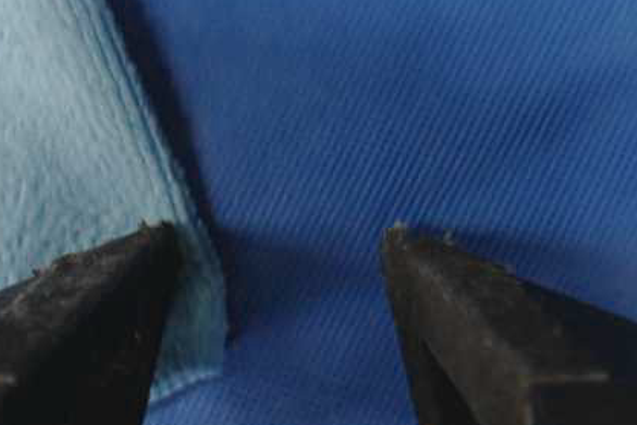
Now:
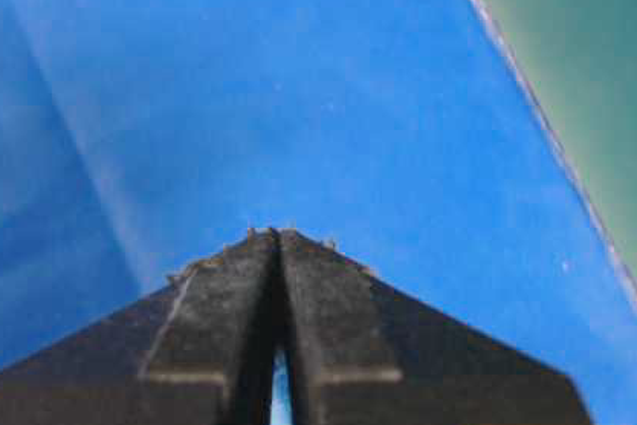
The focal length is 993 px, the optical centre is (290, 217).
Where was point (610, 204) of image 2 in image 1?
out of view
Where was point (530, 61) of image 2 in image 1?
out of view
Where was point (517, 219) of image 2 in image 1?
out of view
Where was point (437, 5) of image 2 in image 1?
out of view
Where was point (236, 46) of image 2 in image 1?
out of view
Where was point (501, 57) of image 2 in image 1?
out of view
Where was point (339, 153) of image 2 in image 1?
out of view
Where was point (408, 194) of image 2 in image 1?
out of view
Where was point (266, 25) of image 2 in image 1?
out of view
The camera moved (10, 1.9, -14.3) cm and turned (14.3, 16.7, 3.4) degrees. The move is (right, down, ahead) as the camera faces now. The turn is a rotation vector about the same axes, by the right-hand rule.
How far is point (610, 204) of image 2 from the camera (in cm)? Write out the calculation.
In image 1: out of view, so can't triangulate
Depth: about 36.9 cm
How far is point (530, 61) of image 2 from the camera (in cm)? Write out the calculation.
In image 1: out of view, so can't triangulate
Depth: about 37.9 cm
